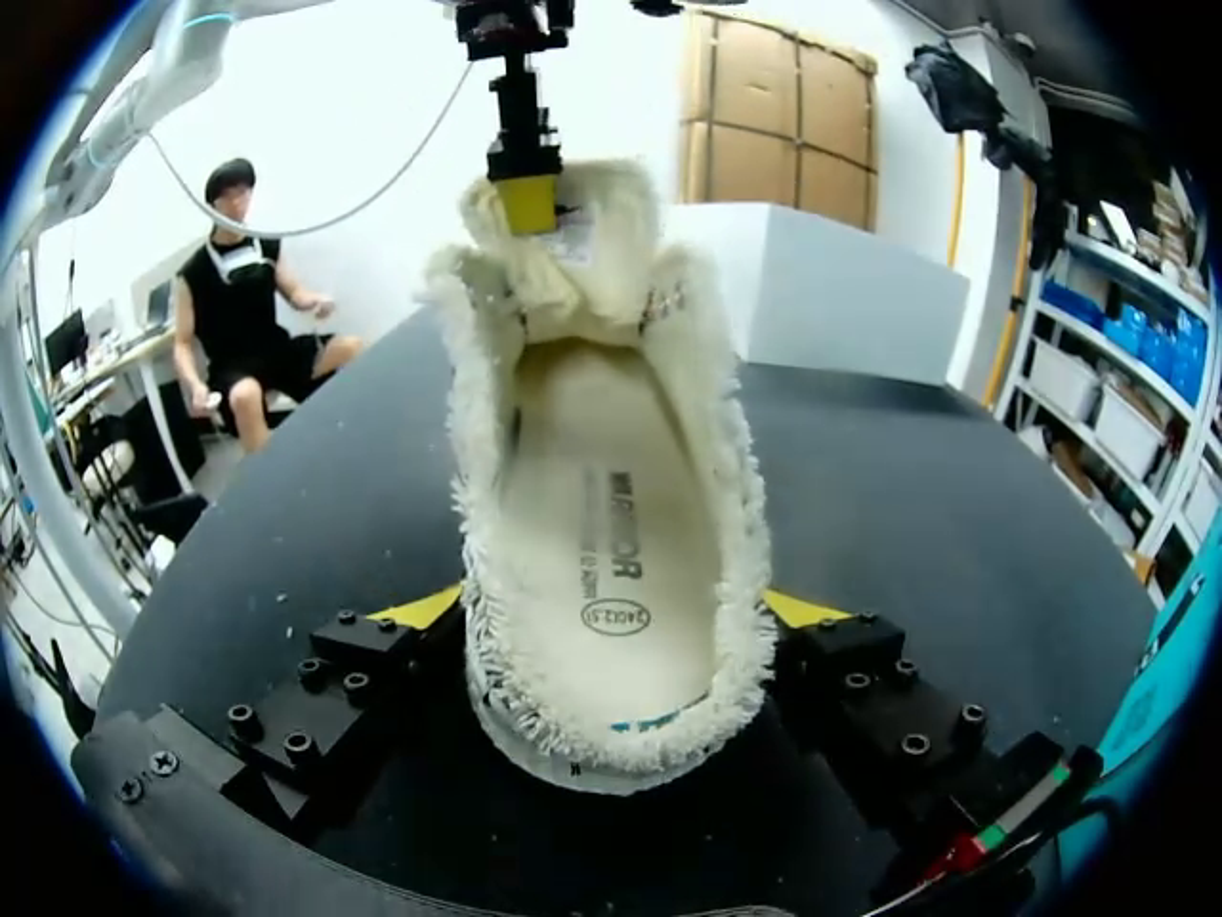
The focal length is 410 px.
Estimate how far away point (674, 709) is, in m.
0.081
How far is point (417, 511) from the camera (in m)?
0.157
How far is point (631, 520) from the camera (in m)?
0.127
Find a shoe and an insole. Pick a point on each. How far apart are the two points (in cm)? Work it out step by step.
Shoe: pixel (608, 488), depth: about 13.6 cm
Insole: pixel (608, 545), depth: about 12.1 cm
Gap in the image plane: about 1.6 cm
Depth gap = 13.6 - 12.1 = 1.5 cm
Total distance = sqrt(gap in the image plane^2 + depth gap^2) = sqrt(1.6^2 + 1.5^2) = 2.2 cm
